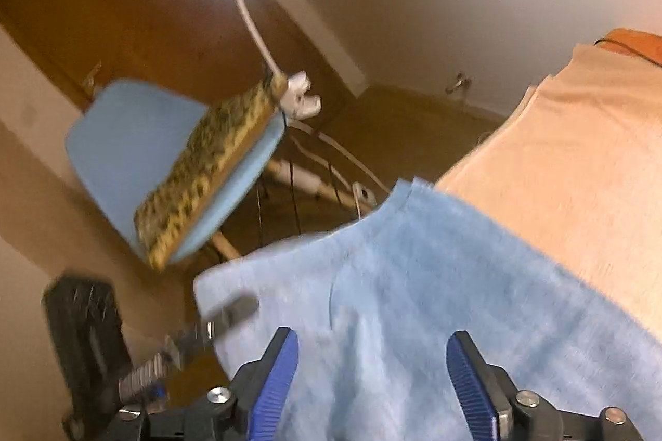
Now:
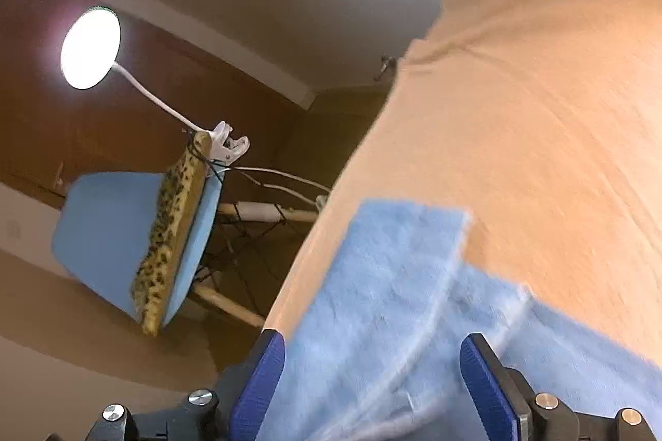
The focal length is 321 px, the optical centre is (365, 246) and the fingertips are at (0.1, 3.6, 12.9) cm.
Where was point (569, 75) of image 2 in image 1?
out of view
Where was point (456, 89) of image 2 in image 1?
[587, 135]
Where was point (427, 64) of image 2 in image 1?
[557, 102]
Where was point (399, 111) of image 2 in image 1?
[522, 133]
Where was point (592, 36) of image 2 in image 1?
out of view
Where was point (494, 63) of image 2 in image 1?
[621, 126]
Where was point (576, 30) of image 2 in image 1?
out of view
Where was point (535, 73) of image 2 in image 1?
[658, 150]
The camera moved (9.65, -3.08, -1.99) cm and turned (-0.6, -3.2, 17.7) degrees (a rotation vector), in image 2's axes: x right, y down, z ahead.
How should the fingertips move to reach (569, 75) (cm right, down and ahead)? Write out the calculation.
Same point in image 1: out of view, so can't triangulate
Depth ≈ 15.3 cm
Right of the camera ≈ 13.1 cm
Down from the camera ≈ -10.9 cm
Offset = (right, down, depth) - fingertips = (13.1, -10.9, 15.3) - (0.1, 3.6, 12.9) = (13.0, -14.5, 2.4) cm
Between the fingers? no
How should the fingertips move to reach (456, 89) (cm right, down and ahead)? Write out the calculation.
Same point in image 1: (587, 135)
Lens distortion: too large to triangulate
Depth ≈ 23.0 cm
Right of the camera ≈ 7.3 cm
Down from the camera ≈ -12.7 cm
Offset = (right, down, depth) - fingertips = (7.3, -12.7, 23.0) - (0.1, 3.6, 12.9) = (7.2, -16.3, 10.1) cm
Between the fingers? no
